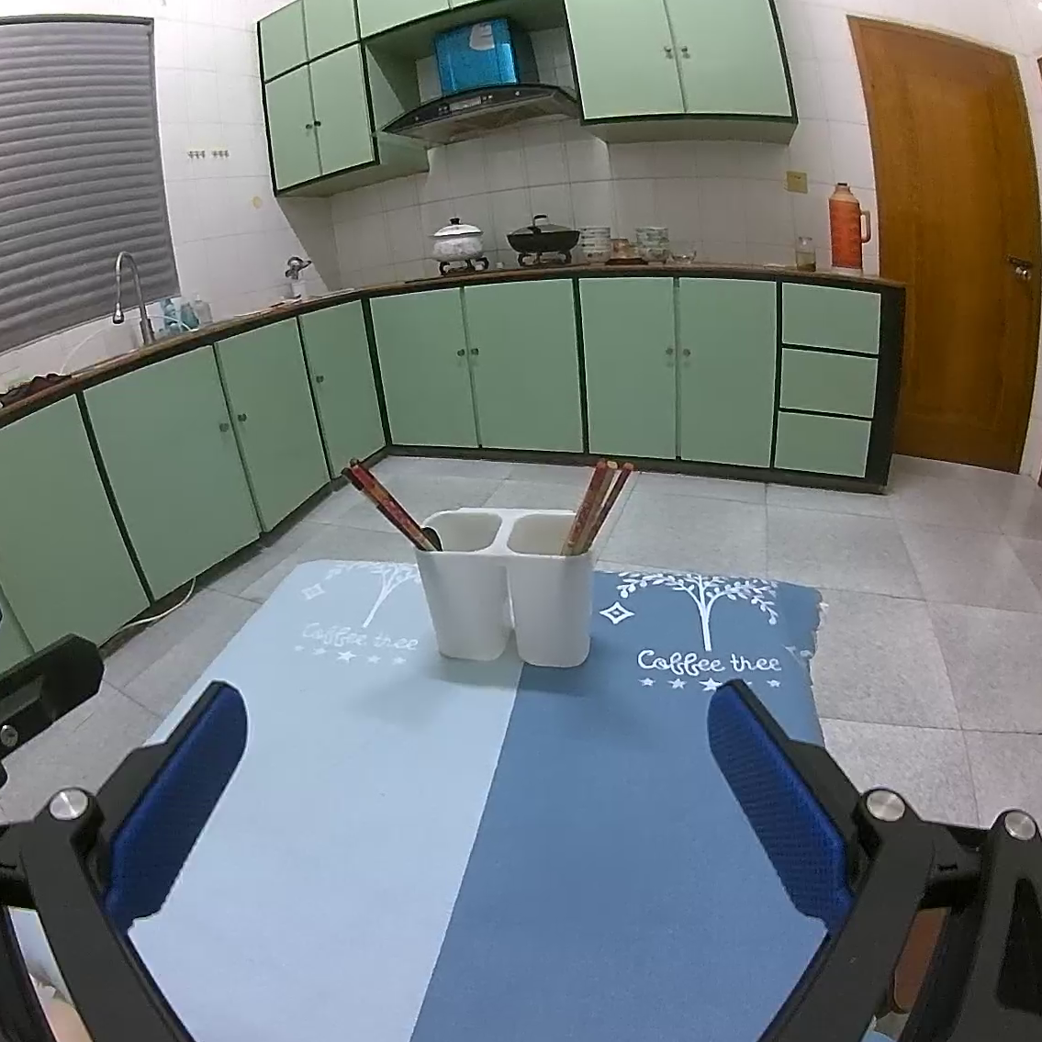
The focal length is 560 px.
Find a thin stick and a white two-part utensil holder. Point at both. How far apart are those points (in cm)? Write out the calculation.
Thin stick: at (601, 467), depth ≈ 35.7 cm
White two-part utensil holder: at (499, 579), depth ≈ 46.4 cm
Gap in the image plane ≈ 10.2 cm
Depth gap = 46.4 − 35.7 = 10.7 cm
Distance = √(gap in the image plane² + depth gap²) = √(10.2² + 10.7²) = 14.8 cm
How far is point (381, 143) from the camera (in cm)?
202.6
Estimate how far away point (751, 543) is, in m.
1.57
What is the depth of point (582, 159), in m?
2.07
